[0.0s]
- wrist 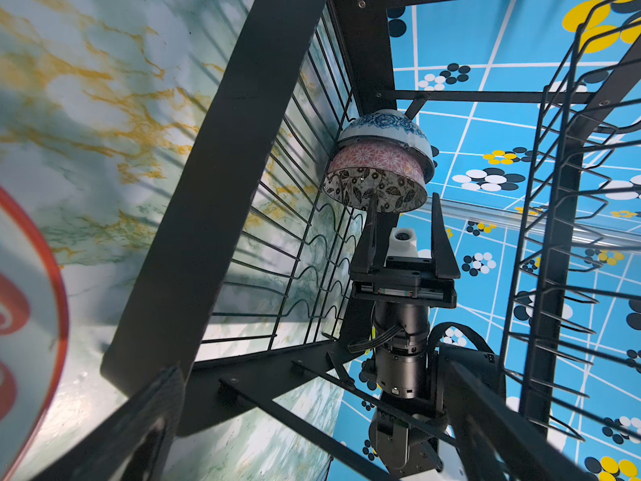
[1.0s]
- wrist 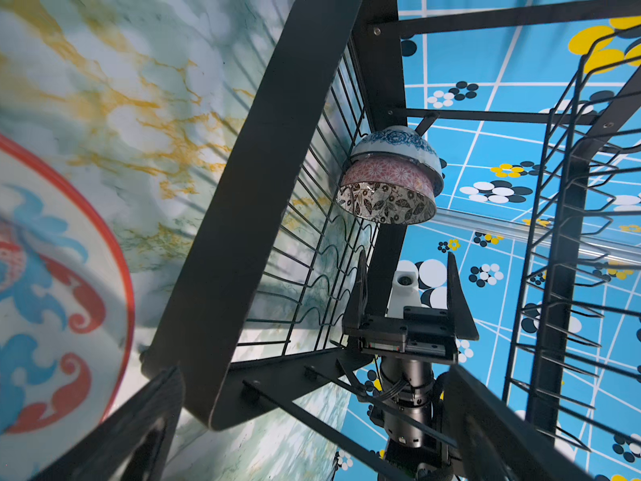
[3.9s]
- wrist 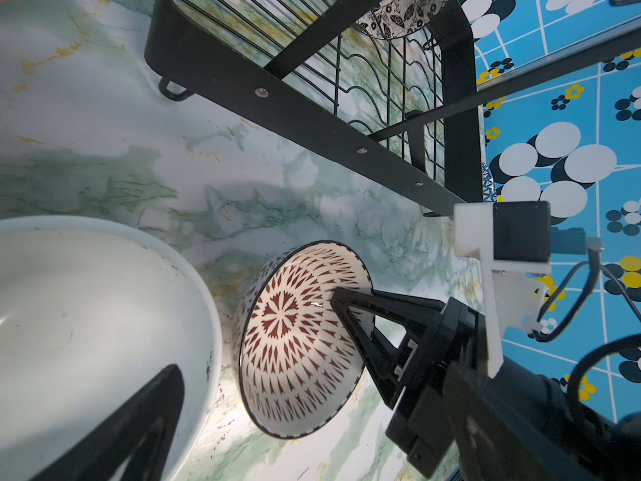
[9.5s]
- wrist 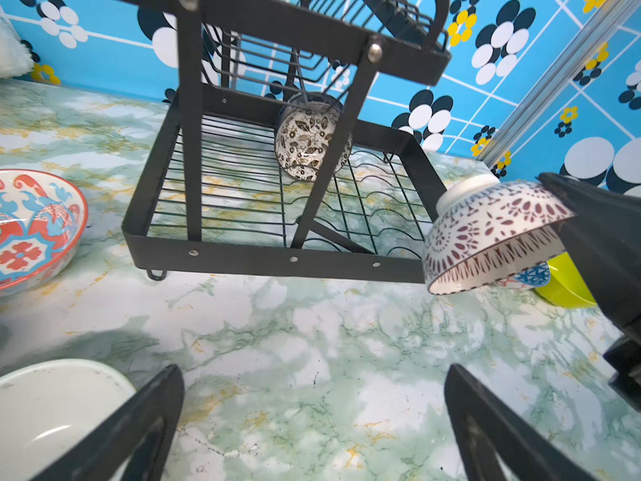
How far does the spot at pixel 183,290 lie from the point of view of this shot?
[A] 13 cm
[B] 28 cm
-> [B]
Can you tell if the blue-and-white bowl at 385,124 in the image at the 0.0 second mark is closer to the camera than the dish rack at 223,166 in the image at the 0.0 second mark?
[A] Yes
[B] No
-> [B]
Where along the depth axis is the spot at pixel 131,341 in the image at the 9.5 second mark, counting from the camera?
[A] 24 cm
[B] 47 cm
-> [A]
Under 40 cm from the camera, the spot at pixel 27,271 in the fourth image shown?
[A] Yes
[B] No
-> [A]
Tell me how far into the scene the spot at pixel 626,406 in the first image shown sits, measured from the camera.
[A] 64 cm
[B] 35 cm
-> [A]
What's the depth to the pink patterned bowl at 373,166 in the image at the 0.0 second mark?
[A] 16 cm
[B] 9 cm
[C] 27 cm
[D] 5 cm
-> [C]
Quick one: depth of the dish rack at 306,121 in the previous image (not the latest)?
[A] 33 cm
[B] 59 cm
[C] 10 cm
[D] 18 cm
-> [D]
